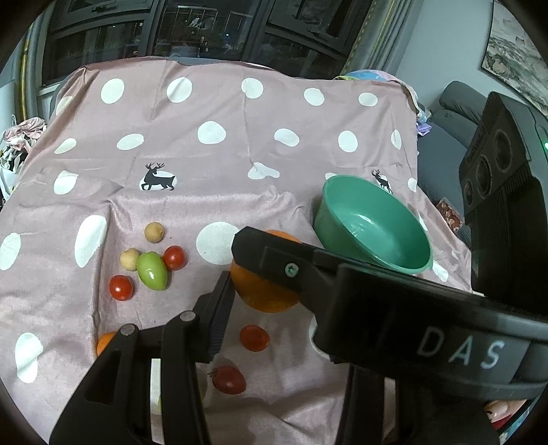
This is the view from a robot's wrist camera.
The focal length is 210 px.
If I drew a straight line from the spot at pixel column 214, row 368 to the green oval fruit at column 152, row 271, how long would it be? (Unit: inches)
about 4.5 in
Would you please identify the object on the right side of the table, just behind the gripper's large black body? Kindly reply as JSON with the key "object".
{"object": "green bowl"}
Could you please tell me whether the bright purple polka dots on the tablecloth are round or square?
The polka dots on the tablecloth are white rather than purple, and they are round.
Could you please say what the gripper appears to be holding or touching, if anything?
A round orange fruit
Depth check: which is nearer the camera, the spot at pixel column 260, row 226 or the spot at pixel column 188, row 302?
the spot at pixel column 188, row 302
